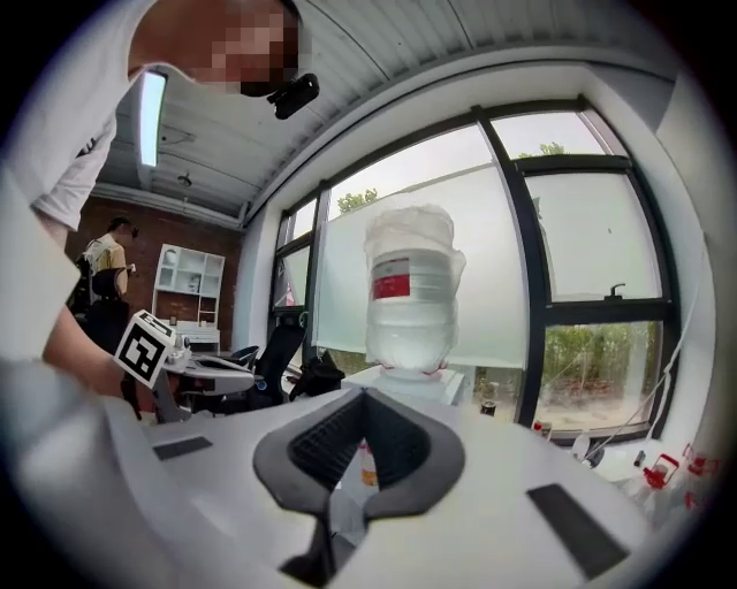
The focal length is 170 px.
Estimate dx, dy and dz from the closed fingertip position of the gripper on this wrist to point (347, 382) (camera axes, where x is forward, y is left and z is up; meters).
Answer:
(0.340, 0.051, -0.177)

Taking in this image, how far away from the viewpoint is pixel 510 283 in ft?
2.450

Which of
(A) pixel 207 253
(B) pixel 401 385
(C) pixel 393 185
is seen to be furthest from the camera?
(A) pixel 207 253

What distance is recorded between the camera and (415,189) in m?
1.133

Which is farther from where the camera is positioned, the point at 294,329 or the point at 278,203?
the point at 278,203

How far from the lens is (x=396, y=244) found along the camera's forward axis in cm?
43.9

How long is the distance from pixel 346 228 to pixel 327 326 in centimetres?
90.0

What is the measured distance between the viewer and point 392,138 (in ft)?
3.992

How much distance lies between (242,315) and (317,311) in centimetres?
142.2

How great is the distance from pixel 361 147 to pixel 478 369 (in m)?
1.968

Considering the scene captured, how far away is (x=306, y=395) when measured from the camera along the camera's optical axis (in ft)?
3.841

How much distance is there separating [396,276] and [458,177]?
1.042 meters

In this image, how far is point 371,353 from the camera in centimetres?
50.1

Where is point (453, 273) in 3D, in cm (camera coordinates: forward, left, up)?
(41.7, -21.6, 6.4)

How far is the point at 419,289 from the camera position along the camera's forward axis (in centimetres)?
40.9

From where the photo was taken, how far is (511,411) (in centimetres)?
66.0

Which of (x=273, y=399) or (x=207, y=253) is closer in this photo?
(x=273, y=399)

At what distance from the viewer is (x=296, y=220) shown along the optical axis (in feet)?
7.079

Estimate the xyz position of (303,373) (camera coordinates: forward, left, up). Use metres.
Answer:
(1.159, 0.468, -0.543)

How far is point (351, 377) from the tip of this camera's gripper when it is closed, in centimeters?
41.5

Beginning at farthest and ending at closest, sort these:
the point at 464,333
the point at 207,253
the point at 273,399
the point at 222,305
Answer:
the point at 222,305 → the point at 207,253 → the point at 273,399 → the point at 464,333

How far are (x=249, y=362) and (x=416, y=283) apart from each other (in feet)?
5.549

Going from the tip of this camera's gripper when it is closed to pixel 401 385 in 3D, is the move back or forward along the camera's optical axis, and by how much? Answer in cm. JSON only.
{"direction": "forward", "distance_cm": 30.7}

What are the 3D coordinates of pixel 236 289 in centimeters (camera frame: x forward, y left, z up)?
(249.7, 218.8, 14.8)

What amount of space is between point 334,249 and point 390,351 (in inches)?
52.45

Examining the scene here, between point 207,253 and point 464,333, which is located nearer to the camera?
point 464,333

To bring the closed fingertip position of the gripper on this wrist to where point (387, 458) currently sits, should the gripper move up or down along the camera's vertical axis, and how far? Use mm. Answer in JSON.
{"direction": "down", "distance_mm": 39}
